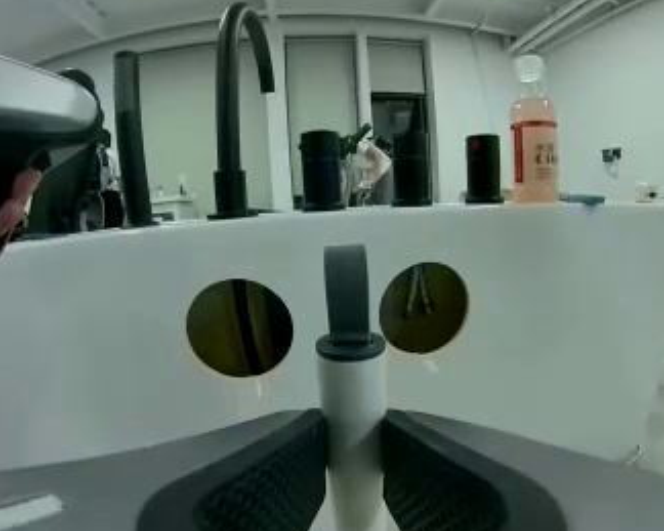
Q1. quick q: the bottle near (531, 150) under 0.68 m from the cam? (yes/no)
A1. Yes

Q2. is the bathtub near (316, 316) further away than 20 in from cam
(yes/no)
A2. No

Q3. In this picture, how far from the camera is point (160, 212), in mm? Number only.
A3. 2533

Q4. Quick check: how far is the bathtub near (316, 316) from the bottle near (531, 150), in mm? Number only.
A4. 311

